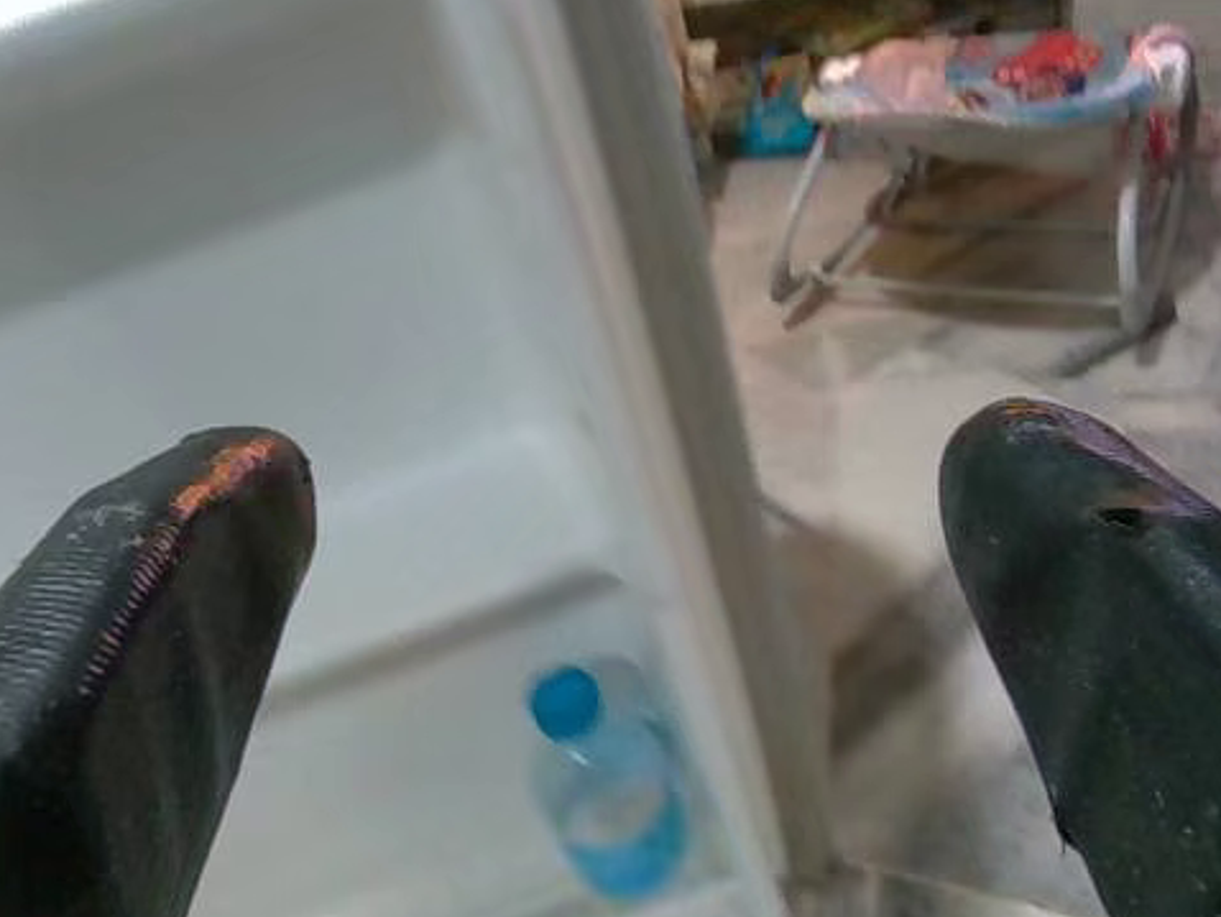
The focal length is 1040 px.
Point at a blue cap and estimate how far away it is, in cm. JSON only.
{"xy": [565, 698], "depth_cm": 41.3}
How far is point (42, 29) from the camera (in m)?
0.23
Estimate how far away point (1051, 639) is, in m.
0.08
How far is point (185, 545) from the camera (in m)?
0.07
